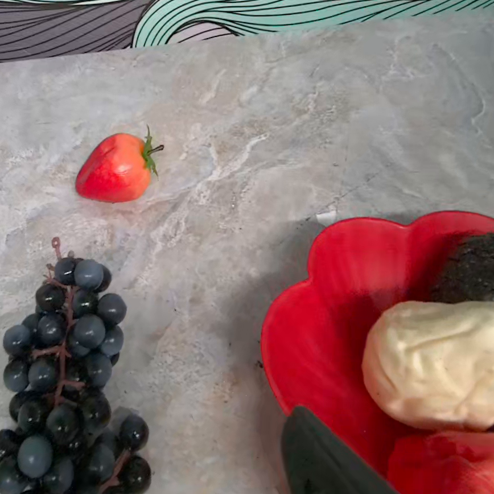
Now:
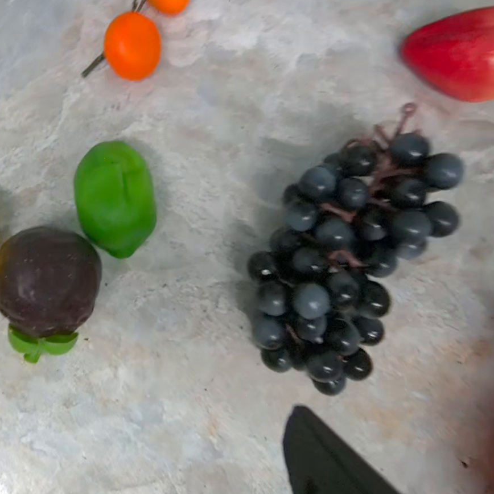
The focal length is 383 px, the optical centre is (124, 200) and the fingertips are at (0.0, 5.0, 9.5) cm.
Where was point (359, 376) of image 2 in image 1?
[142, 488]
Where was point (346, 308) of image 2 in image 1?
[85, 432]
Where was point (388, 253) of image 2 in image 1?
[97, 358]
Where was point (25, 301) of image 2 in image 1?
out of view
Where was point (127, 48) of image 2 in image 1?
out of view
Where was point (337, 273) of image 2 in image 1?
[53, 410]
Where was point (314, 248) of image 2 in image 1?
[31, 399]
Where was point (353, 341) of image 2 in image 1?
[107, 461]
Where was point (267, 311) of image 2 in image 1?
[8, 493]
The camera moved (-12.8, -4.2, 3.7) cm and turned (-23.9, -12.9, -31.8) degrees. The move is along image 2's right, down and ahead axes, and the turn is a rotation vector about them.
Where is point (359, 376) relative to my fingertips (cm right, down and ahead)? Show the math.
Match in image 1: (142, 488)
Lens distortion: small
With the camera's turn undone = (142, 488) rotated by (23.9, 12.9, 31.8) degrees = (126, 289)
Disparity in x = 126 - 359 = -233 px
Pixels from centre = 126 - 124 = 2 px
Depth = (focal length × move right - pixels from centre × move ahead) / disparity = (383 × (-12.8) - 2 × 3.7) / (-233) = (-4902.4 - 7.4) / (-233) = -4909.8 / (-233) = 21.1 cm
Right of the camera ≈ 13.0 cm
Down from the camera ≈ 9.1 cm
Offset = (right, down, depth) - fingertips = (13.0, 9.1, 21.1) - (0.0, 5.0, 9.5) = (13.0, 4.1, 11.6) cm
If I closed now, would that point be between the fingertips? no
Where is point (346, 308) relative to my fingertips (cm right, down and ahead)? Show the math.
Match in image 1: (85, 432)
Lens distortion: small
With the camera's turn undone = (85, 432) rotated by (23.9, 12.9, 31.8) degrees = (108, 229)
Disparity in x = 108 - 346 = -238 px
Pixels from centre = 108 - 124 = -16 px
Depth = (focal length × move right - pixels from centre × move ahead) / disparity = (383 × (-12.8) - (-16) × 3.7) / (-238) = (-4902.4 - (-59.2)) / (-238) = -4843.2 / (-238) = 20.3 cm
Right of the camera ≈ 11.8 cm
Down from the camera ≈ 5.3 cm
Offset = (right, down, depth) - fingertips = (11.8, 5.3, 20.3) - (0.0, 5.0, 9.5) = (11.8, 0.3, 10.8) cm
If I closed now, would that point be between the fingertips? no
